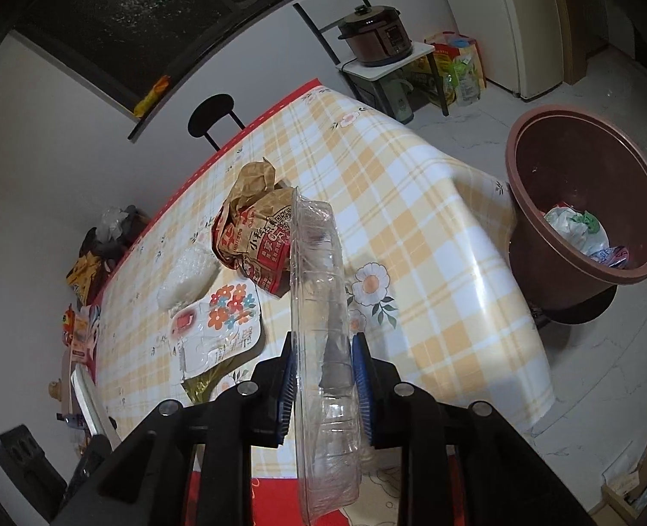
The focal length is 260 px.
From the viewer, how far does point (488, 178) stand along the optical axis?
0.729 feet

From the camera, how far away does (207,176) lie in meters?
0.537

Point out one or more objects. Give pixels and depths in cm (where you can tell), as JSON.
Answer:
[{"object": "clear plastic container", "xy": [321, 320]}, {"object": "brown bin", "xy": [582, 192]}, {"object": "crumpled paper food bag", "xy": [255, 235], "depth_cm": 24.5}, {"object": "flowered packet", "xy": [222, 324], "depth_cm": 29.8}]

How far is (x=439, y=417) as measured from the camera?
0.061 metres

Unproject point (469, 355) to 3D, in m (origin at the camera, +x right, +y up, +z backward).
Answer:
(0.100, -0.062, -0.153)

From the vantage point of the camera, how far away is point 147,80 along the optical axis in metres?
0.876

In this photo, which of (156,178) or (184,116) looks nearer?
(184,116)

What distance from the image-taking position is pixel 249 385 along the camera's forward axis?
7.7 centimetres

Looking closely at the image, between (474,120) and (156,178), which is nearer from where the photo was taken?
(474,120)

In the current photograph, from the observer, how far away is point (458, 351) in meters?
0.159

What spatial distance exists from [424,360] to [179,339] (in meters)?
0.300

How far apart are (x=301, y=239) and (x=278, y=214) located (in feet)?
0.437

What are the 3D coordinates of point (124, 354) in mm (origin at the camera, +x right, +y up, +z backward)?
(-489, -220, -482)

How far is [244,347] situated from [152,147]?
4.433 ft

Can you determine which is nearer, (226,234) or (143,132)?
(226,234)

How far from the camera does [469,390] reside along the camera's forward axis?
0.478 ft

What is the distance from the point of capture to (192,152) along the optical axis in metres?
1.216

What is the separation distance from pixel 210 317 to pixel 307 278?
0.239 meters
